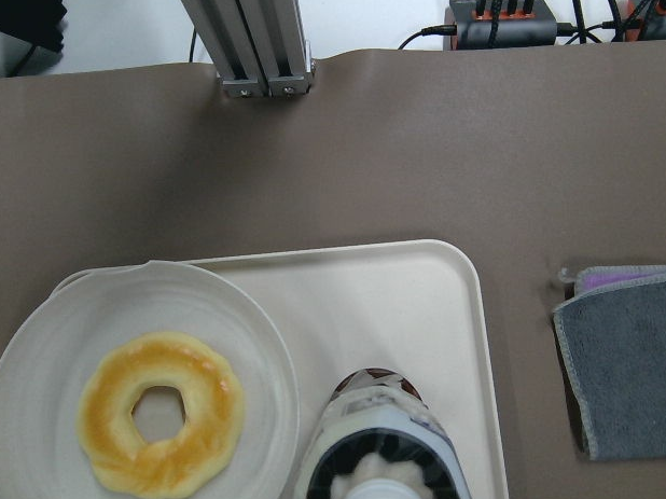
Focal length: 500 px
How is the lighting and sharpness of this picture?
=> Fairly dim, soft lighting and mostly clear focus.
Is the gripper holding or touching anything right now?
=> No gripper fingers are visible in the photo, so I can't see it holding or touching anything.
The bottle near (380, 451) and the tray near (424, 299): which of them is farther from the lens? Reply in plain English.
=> Comparing the tray near (424, 299) and the bottle near (380, 451), the more distant object is the tray.
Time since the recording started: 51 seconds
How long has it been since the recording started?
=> It has been 51 seconds since the recording started.
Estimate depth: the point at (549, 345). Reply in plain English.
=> From where the picture was taken, the point at (549, 345) is about 34.4 cm away.
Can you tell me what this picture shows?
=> A ring-shaped bread on a white plate and a bottle-like container are on a cream tray on a brown surface, with folded grey cloths to the right and cables and a metal post at the back.
